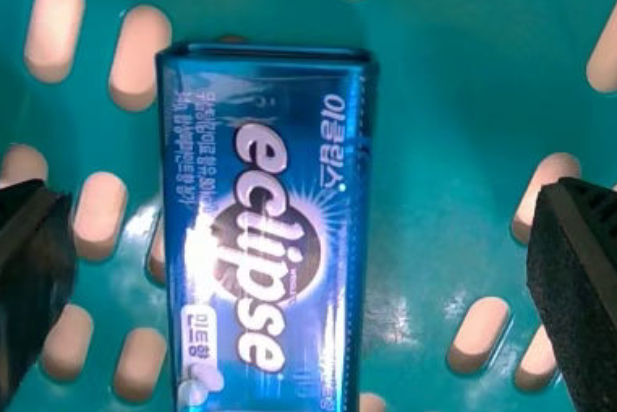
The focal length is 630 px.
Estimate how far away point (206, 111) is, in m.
0.111
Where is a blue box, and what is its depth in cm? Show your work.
Location: (266, 128)
Edge pixels: (165, 235), (364, 245)
Apparent span = sqrt((364 - 165)**2 + (245 - 235)**2) = 199 px
Actual span ~ 3.7 cm
Distance = focal length * actual span / apparent span = 630 * 3.7 / 199 = 11.7 cm
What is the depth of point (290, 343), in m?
0.122
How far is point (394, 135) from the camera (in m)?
0.135
